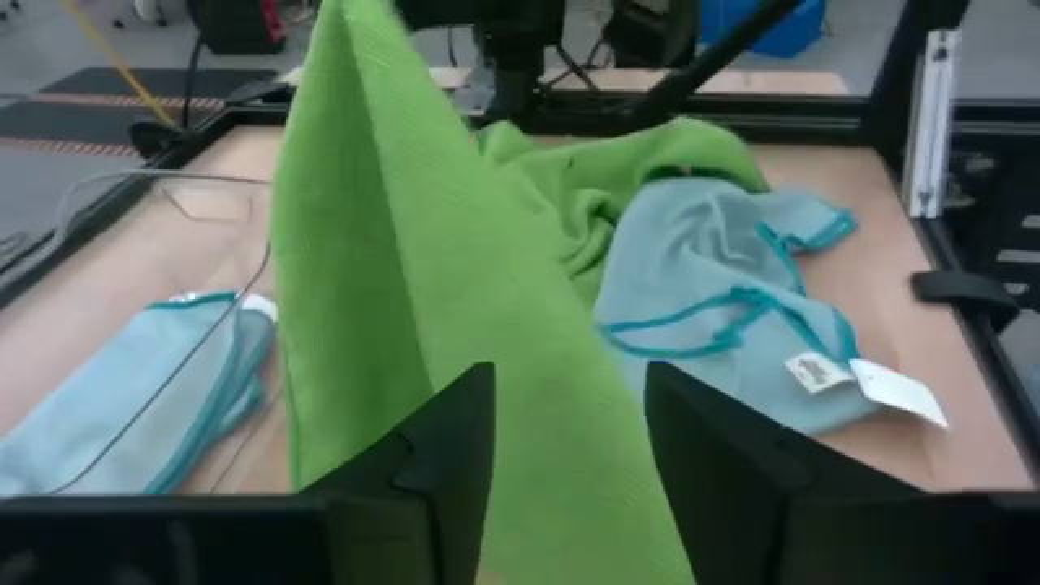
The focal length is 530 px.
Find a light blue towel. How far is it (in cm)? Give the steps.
Position in the image: (706, 307)
Opposite edges: (605, 270), (848, 322)
Size in pixels = √((848 - 605)² + (322 - 270)²) = 249 px
True size ≈ 16.1 cm
Distance from the camera = focal length · true size / size in pixels = 530 · 16.1 / 249 = 34.3 cm
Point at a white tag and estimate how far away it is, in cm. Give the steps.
Position in the image: (894, 390)
Opposite edges: (855, 374), (940, 408)
Size in pixels = √((940 - 855)² + (408 - 374)²) = 92 px
True size ≈ 5.0 cm
Distance from the camera = focal length · true size / size in pixels = 530 · 5.0 / 92 = 28.8 cm
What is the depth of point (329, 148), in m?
0.188
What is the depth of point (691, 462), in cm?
8.4
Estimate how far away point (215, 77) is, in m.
2.922
